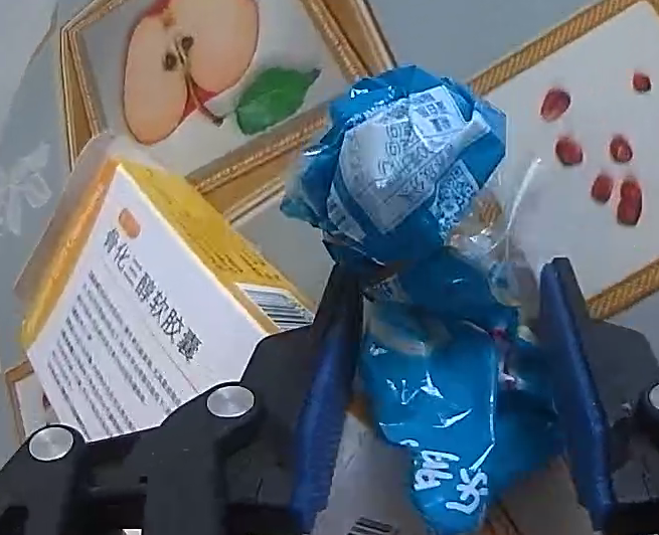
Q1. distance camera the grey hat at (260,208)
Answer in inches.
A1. can't see any grey hat

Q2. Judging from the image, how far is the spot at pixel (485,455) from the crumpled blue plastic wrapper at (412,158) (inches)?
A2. 1.9

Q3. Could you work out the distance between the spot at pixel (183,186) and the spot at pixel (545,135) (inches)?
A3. 4.1

